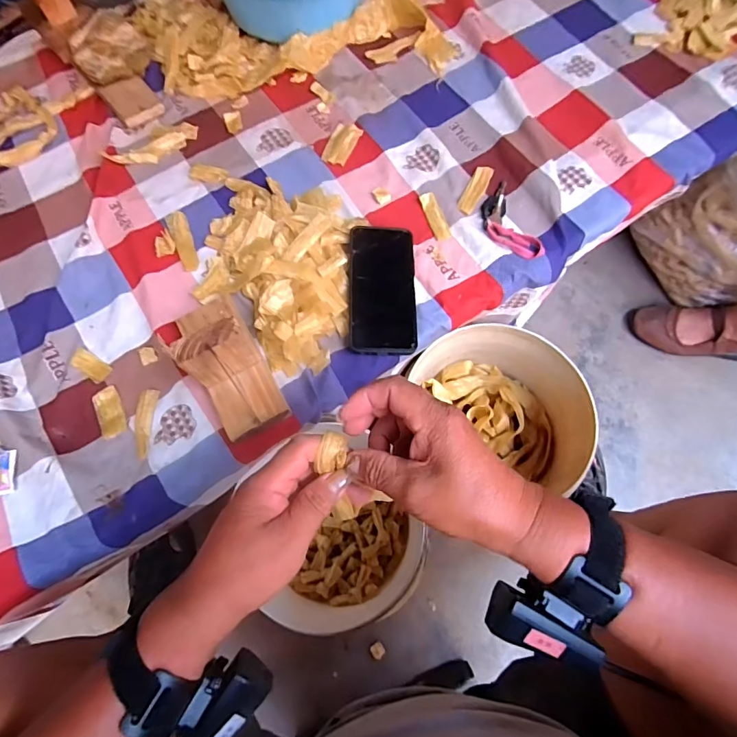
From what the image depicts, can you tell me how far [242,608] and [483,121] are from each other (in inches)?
25.07

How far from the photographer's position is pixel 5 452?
47.4cm

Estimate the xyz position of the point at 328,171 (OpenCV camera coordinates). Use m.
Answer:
(-0.054, -0.266, 0.600)

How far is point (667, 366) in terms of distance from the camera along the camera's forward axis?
33.55 inches

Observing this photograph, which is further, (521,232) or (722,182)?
(722,182)

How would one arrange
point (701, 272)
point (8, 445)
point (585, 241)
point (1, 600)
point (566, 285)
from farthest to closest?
point (566, 285) → point (701, 272) → point (585, 241) → point (8, 445) → point (1, 600)

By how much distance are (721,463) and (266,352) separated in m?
0.823

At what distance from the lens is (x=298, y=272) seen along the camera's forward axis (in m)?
0.510

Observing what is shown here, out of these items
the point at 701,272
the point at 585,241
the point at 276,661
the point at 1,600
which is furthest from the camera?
the point at 701,272

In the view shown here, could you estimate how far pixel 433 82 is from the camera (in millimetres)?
639

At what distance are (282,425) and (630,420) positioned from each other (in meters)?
0.675

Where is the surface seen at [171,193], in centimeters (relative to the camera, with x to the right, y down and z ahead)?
(-26.3, -23.5, 59.6)

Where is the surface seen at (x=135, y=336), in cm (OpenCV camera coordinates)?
(-27.5, -3.8, 52.5)

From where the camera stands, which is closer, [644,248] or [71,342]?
[71,342]

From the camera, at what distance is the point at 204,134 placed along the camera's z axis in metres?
0.627

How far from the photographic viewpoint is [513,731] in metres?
0.312

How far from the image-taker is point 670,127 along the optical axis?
22.75 inches

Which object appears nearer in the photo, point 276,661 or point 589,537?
point 589,537

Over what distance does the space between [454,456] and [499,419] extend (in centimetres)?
44.0

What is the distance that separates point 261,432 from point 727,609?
390mm

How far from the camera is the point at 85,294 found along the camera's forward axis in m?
0.547

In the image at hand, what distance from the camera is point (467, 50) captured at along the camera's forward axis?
65.6 centimetres

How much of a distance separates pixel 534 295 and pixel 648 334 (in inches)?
16.65
